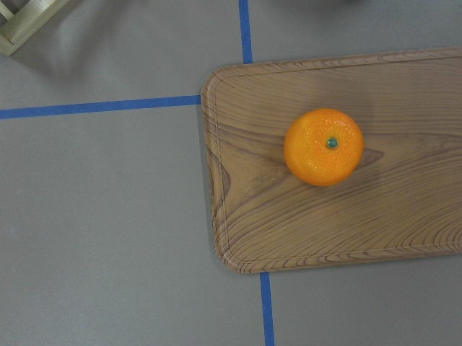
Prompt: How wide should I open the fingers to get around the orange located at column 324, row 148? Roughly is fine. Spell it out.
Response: Seven centimetres.

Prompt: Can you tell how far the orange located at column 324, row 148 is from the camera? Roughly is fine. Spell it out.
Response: Thirty centimetres.

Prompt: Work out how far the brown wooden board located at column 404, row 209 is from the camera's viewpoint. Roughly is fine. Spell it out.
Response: Thirty-five centimetres.

